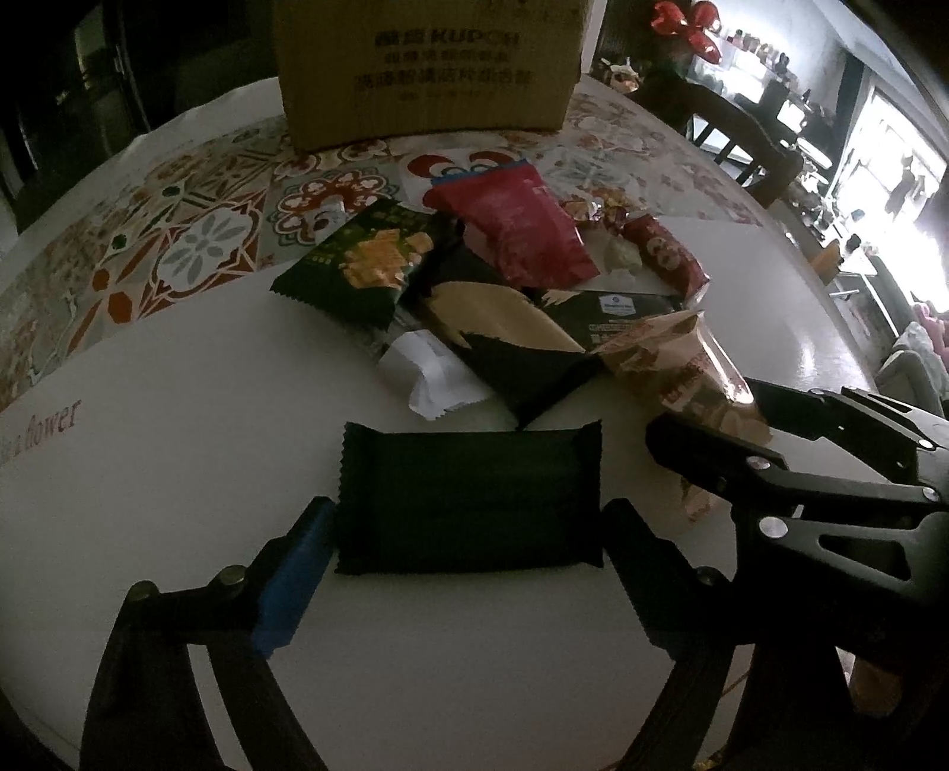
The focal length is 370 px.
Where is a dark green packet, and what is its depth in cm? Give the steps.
Pixel: (482, 502)
Opposite edges: (468, 433), (469, 571)
Span in the image = √((469 - 468)² + (571 - 433)²) = 138 px
Physical span ≈ 4.6 cm
Distance from the camera = focal length × physical span / span in the image = 370 × 4.6 / 138 = 12.3 cm
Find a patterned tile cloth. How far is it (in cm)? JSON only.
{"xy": [238, 204], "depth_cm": 18.6}
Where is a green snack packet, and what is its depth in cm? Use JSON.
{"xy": [354, 277], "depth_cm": 12.7}
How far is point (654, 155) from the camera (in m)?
0.263
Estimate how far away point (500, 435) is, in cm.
12.4
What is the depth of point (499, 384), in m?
0.131
